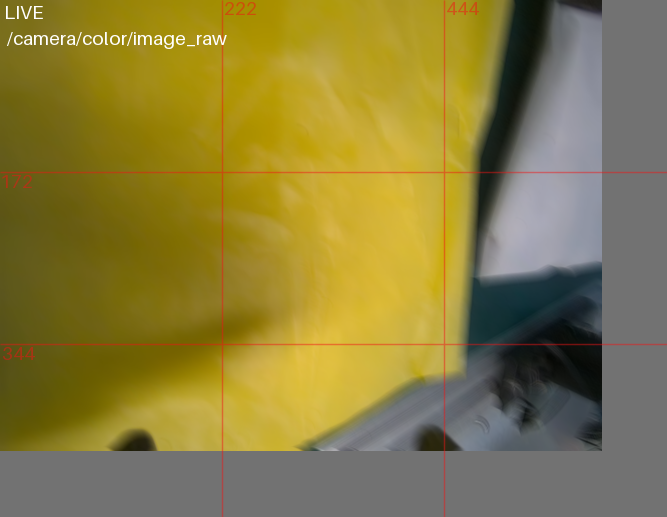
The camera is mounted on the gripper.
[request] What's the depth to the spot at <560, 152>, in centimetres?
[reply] 21.6
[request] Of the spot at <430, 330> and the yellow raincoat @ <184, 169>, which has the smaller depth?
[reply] yellow raincoat @ <184, 169>
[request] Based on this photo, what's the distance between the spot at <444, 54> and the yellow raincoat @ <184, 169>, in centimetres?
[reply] 13.2
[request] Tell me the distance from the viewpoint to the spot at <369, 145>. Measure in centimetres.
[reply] 14.6
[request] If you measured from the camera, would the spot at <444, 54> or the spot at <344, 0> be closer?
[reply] spot at <344, 0>
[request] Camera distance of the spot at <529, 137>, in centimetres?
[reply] 20.4
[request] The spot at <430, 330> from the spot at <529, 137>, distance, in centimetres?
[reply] 12.8
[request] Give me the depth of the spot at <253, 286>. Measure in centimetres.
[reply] 13.3
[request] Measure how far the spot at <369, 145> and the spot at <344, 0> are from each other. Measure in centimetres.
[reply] 5.3
